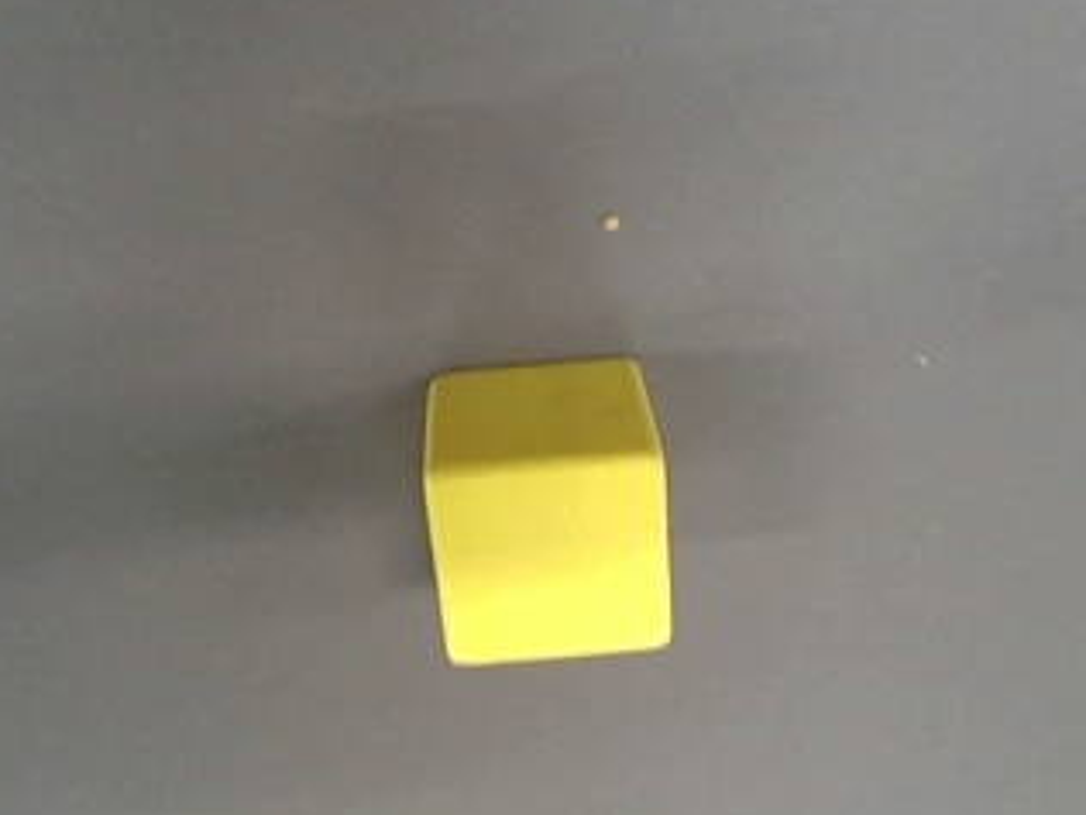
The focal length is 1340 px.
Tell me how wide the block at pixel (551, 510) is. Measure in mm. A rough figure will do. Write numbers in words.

Fifty millimetres.

